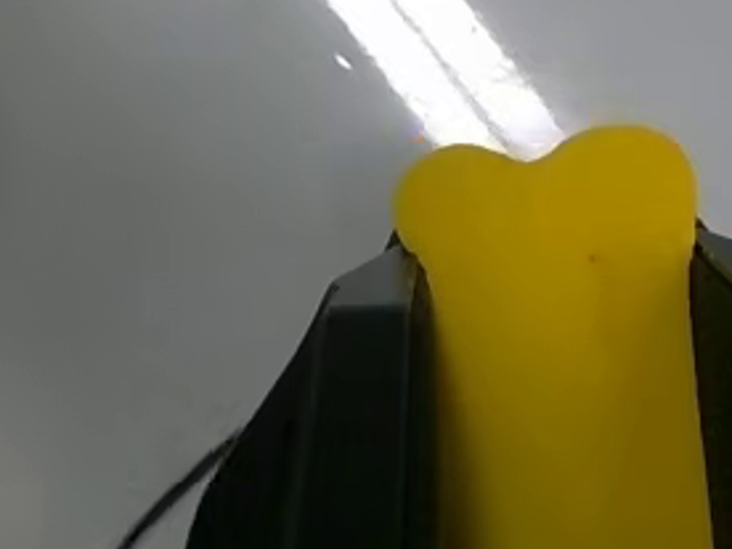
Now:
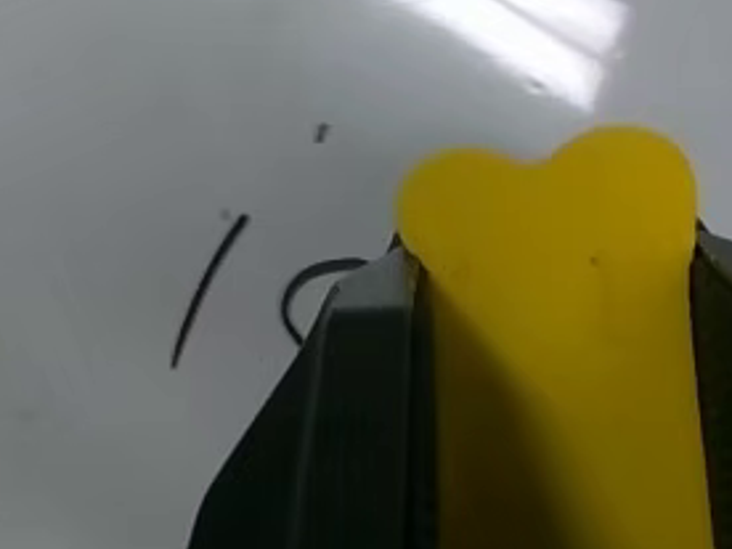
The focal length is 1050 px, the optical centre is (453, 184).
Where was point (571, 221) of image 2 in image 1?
moved
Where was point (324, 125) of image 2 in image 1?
hidden
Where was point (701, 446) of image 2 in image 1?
on the gripper
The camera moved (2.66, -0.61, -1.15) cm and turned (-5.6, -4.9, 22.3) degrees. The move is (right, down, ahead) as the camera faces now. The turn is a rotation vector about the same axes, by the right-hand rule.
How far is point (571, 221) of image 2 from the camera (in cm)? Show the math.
Same point in image 1: it moved, so can't triangulate
Depth by eye ≈ 9.4 cm
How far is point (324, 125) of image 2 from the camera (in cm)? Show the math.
Same point in image 1: hidden, so can't triangulate
Depth by eye ≈ 17.5 cm
